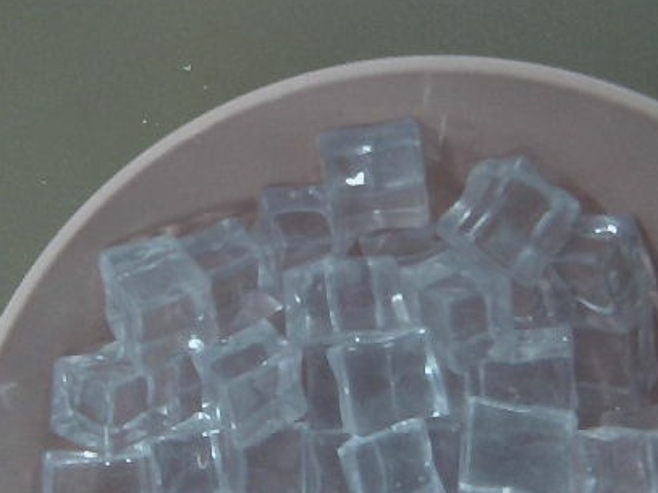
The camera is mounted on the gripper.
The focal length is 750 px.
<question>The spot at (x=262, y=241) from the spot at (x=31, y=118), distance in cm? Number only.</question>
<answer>14.2</answer>
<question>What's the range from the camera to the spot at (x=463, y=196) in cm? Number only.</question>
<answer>18.3</answer>
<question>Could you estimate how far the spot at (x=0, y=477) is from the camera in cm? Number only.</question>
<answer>16.0</answer>
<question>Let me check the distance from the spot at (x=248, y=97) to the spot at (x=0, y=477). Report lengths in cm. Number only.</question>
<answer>9.8</answer>
